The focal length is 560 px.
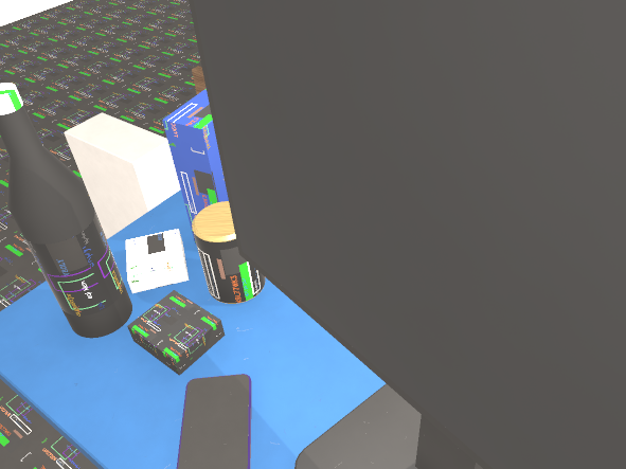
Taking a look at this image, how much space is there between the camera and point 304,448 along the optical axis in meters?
0.536

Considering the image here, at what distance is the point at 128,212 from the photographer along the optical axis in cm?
196.4

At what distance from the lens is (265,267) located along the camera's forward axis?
552 millimetres

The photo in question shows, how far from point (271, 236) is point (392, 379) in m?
0.163

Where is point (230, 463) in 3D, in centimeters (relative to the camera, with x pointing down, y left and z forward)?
(21.7, 7.9, 52.9)

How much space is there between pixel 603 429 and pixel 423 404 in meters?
0.156

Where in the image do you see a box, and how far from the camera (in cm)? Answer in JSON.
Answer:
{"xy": [156, 260], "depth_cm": 72.9}

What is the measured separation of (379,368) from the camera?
0.457 meters

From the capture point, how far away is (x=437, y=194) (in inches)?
12.03

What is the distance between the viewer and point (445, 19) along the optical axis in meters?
0.250

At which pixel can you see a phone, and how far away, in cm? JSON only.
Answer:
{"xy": [214, 447], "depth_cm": 54.2}

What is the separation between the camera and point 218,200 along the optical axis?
0.708 meters

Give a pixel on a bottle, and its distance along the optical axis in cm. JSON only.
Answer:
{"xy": [58, 222], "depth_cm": 56.2}

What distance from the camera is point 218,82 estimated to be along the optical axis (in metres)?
0.449

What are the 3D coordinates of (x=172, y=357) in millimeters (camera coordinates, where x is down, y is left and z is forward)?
(133, 153, 604)
